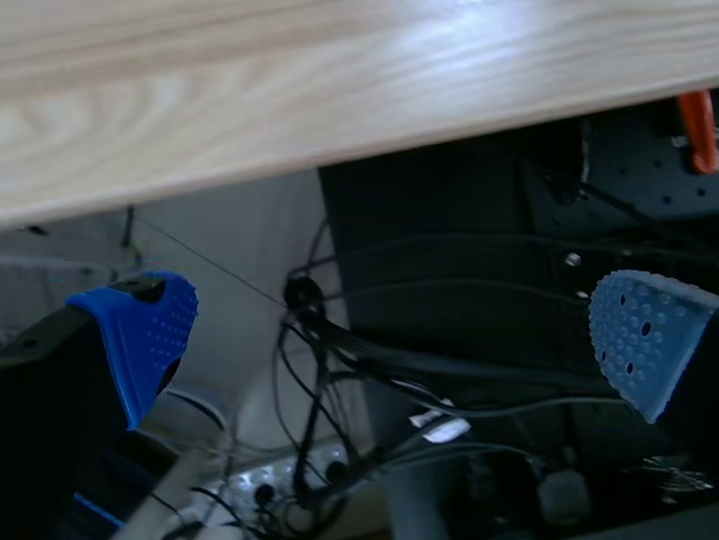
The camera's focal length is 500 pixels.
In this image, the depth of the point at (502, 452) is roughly 370 mm.
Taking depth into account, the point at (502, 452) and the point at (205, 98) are 323 mm apart.
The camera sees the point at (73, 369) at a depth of 78 mm.
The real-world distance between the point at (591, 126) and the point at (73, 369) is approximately 415 mm.
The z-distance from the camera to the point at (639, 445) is 397 mm.
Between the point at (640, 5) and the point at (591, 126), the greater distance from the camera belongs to the point at (591, 126).
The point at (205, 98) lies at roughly 162 mm from the camera.
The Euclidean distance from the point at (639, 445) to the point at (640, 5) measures 347 mm.
